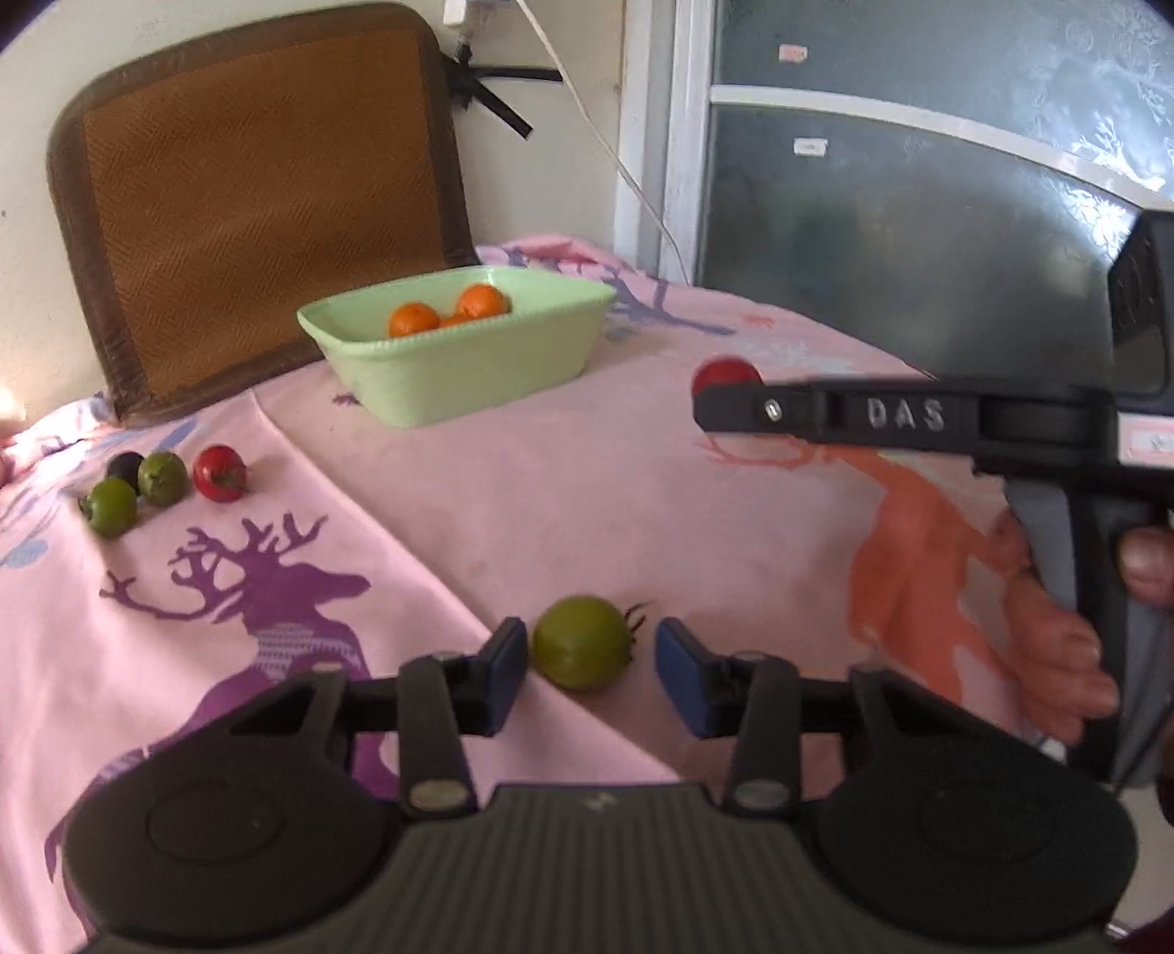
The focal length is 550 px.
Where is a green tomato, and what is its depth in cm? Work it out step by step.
Pixel: (582, 643)
Opposite edges: (533, 631), (632, 657)
Size in pixels = √((632 - 533)² + (657 - 631)²) = 102 px
Actual size ≈ 2.8 cm
Depth = focal length · actual size / size in pixels = 550 · 2.8 / 102 = 15.1 cm
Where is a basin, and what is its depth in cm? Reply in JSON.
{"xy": [478, 368], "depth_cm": 27.3}
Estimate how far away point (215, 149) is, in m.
0.29
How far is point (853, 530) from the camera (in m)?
0.23
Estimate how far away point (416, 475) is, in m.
0.24
